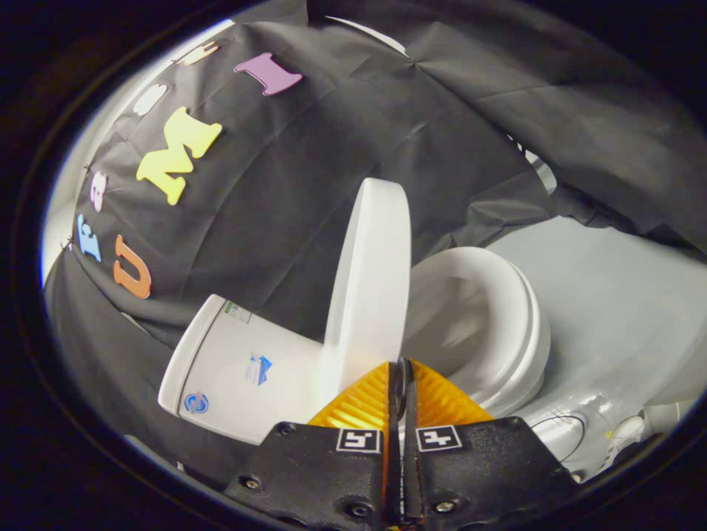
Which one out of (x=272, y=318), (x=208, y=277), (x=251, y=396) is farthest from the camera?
(x=272, y=318)

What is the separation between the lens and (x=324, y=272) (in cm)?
101.0

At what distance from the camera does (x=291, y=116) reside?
0.654m

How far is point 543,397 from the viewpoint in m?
0.321

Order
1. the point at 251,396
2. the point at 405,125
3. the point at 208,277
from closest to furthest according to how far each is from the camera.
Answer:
the point at 251,396
the point at 405,125
the point at 208,277

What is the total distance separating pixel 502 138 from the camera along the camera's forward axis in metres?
0.578

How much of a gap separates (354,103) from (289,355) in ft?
2.906

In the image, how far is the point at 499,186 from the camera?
73.7cm

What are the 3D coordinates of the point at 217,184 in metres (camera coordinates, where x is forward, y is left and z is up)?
(0.742, 0.535, 0.343)

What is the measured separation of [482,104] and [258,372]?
3.101 ft

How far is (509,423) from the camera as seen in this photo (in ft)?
0.173

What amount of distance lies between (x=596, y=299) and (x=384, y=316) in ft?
2.067

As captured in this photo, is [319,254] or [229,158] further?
[319,254]

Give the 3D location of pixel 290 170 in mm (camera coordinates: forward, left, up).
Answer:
(766, 239, 382)

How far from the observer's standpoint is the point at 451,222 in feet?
2.919

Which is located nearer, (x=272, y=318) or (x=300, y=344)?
(x=300, y=344)

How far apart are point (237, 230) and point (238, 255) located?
0.411 feet

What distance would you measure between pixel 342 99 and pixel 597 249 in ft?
3.301

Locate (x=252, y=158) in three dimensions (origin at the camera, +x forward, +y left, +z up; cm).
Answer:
(71.6, 38.7, 43.5)

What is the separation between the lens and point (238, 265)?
0.939 m

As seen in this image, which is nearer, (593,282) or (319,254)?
(593,282)

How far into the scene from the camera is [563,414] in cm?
24.1

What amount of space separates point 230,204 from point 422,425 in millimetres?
948
